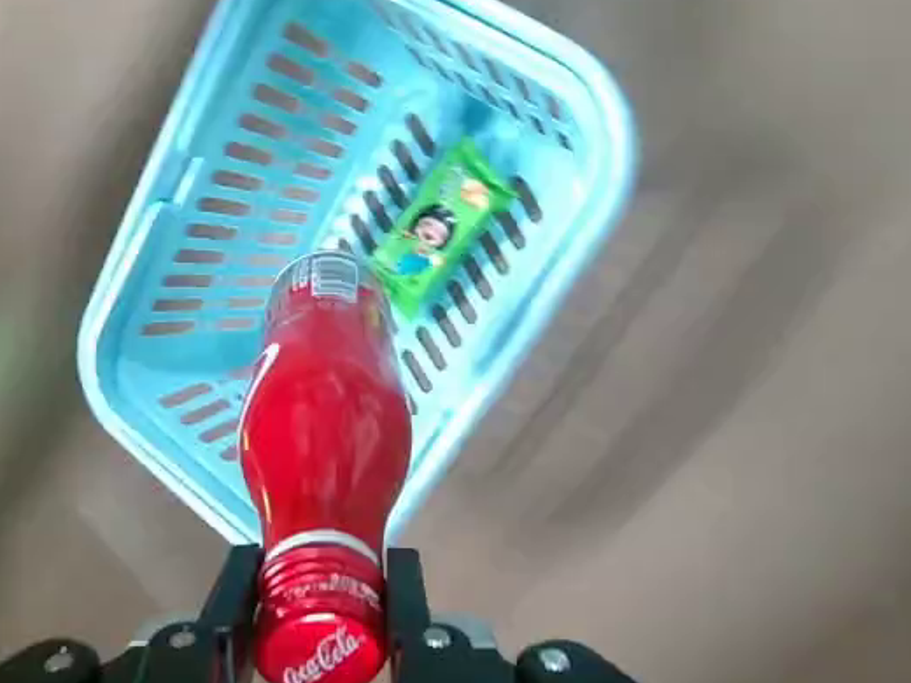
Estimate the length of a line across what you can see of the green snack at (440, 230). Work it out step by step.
True size ≈ 5.2 cm
Endpoints: (409, 204), (466, 251)
Size in the image = sqrt((466 - 409)^2 + (251 - 204)^2) = 74 px
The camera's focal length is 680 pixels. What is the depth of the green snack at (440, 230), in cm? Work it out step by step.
Depth = focal length * true size / size in the image = 680 * 5.2 / 74 = 47.8 cm
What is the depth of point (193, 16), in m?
0.584
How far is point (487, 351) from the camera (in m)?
0.331
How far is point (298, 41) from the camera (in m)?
0.398
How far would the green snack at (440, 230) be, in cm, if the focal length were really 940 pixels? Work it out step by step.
Depth = focal length * true size / size in the image = 940 * 5.2 / 74 = 66.1 cm
